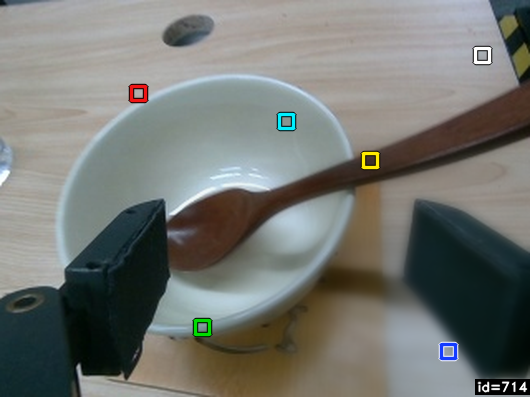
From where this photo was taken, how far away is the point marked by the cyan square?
The depth of the point marked by the cyan square is 6.8 in.
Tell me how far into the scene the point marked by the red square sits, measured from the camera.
From the viewpoint of this photo, the point marked by the red square is 11.4 in away.
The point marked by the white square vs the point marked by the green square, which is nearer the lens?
In this photo, of the point marked by the white square and the point marked by the green square, the one closer to the camera is the point marked by the green square.
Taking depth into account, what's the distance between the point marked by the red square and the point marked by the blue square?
The point marked by the blue square lies at a distance from the point marked by the red square of about 10.7 in.
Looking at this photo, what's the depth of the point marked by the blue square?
The point marked by the blue square has a depth from the camera of 6.2 in.
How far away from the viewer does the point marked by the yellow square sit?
Seen from the camera, the point marked by the yellow square lies at a depth of 4.9 in.
